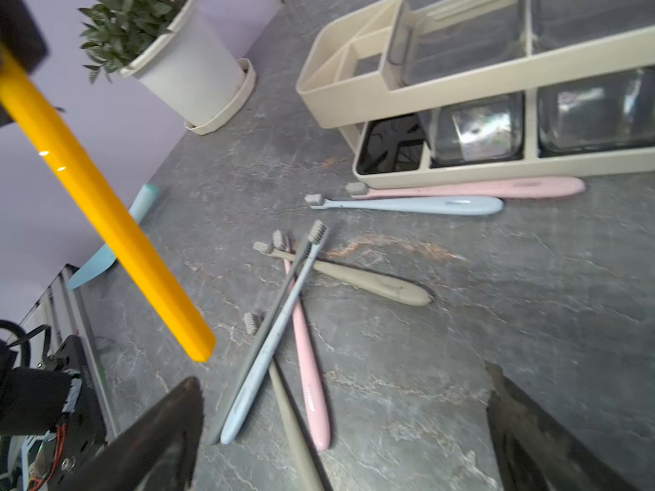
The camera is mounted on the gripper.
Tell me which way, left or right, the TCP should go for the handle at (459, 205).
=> right
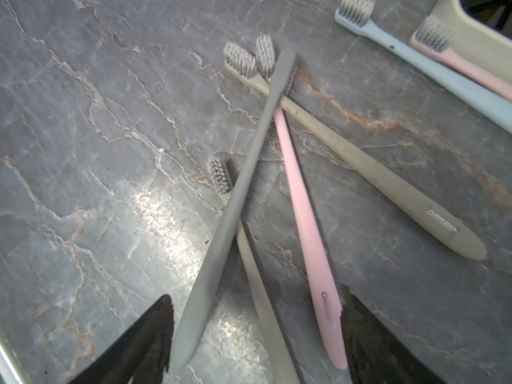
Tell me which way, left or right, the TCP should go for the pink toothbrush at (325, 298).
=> right
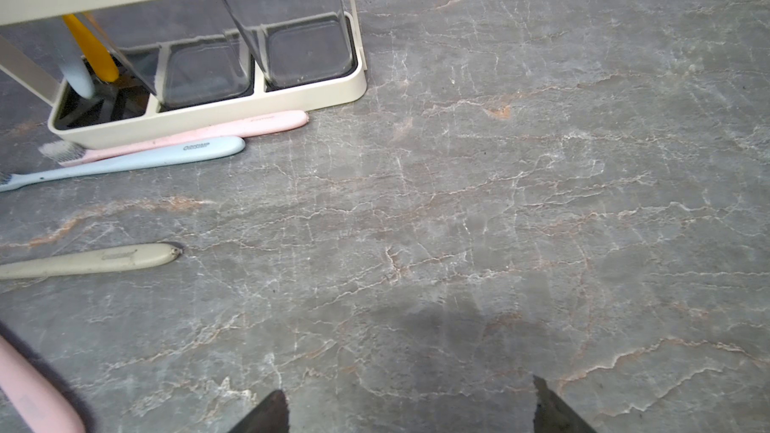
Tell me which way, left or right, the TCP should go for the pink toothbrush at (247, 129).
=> left
